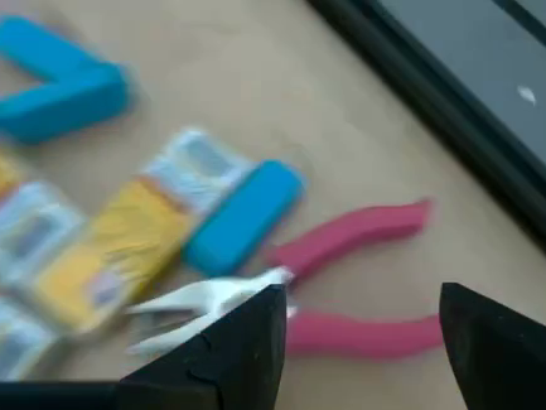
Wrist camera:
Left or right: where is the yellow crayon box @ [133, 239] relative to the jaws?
Pretty sure it's left.
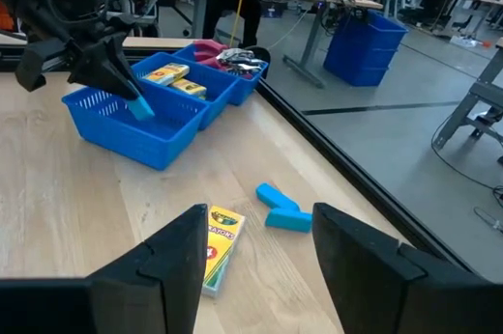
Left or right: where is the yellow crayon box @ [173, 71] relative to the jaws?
Pretty sure it's left.
